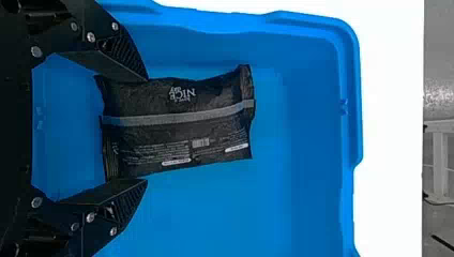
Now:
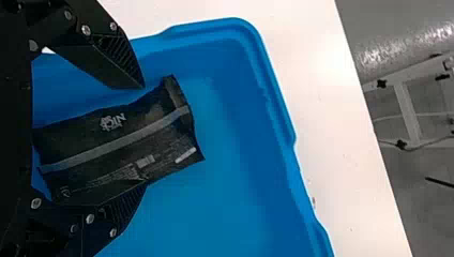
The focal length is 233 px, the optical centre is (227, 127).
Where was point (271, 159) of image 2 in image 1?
[325, 173]
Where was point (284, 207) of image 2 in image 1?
[321, 225]
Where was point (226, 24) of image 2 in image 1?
[330, 23]
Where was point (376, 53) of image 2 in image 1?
[423, 94]
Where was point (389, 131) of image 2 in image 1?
hidden
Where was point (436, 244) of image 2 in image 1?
out of view
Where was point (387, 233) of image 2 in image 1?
out of view
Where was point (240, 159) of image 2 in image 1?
[285, 163]
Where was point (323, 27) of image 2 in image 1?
[404, 54]
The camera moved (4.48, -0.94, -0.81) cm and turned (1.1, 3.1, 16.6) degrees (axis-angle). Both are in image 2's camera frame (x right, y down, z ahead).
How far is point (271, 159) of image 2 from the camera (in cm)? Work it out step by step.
In image 1: (325, 173)
Lens distortion: small
Corrected for the turn = (325, 173) rotated by (-1.1, -3.1, -16.6) degrees = (320, 149)
Disparity in x = 320 − 271 = 49 px
Pixels from centre = 320 − 227 = 93 px
Depth = (focal length × move right − pixels from centre × move ahead) / disparity = (233 × 4.48 − 93 × (-0.81)) / 49 = (1043.84 − (-75.33)) / 49 = 1119.17 / 49 = 22.8 cm
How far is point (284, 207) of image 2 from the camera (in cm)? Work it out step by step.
In image 1: (321, 225)
Lens distortion: small
Corrected for the turn = (321, 225) rotated by (-1.1, -3.1, -16.6) degrees = (331, 199)
Disparity in x = 331 − 284 = 47 px
Pixels from centre = 331 − 227 = 104 px
Depth = (focal length × move right − pixels from centre × move ahead) / disparity = (233 × 4.48 − 104 × (-0.81)) / 47 = (1043.84 − (-84.24)) / 47 = 1128.08 / 47 = 24.0 cm
